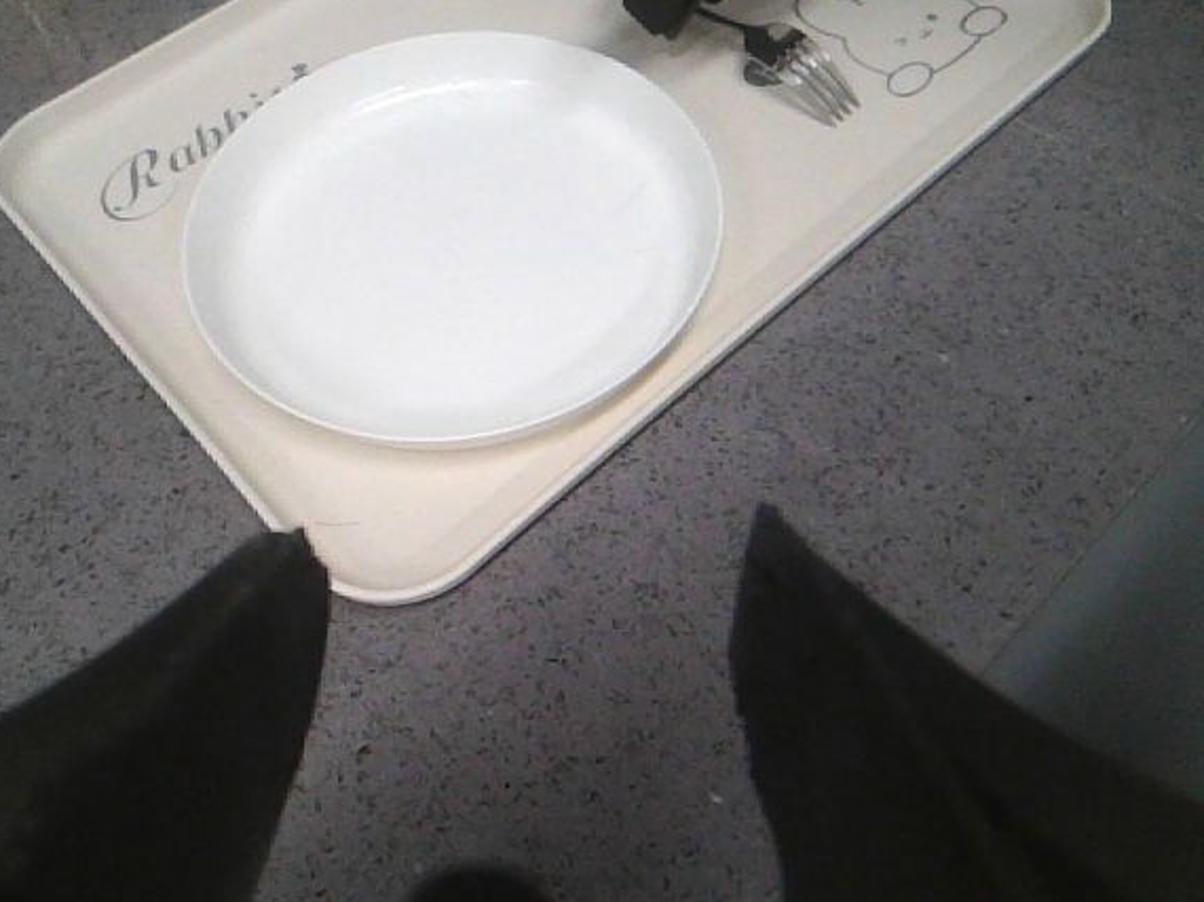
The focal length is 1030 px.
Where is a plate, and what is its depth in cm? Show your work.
Pixel: (459, 231)
Opposite edges: (184, 238), (719, 238)
Size in pixels = 719 - 184 = 535 px
Physical size ~ 18.2 cm
Distance from the camera = focal length * physical size / size in pixels = 1030 * 18.2 / 535 = 35.0 cm
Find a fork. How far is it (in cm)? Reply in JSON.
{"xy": [788, 58], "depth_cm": 40.7}
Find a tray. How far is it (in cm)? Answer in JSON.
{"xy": [947, 15], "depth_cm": 41.9}
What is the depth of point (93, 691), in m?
0.08
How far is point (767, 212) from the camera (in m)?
0.37
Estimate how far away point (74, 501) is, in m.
0.32
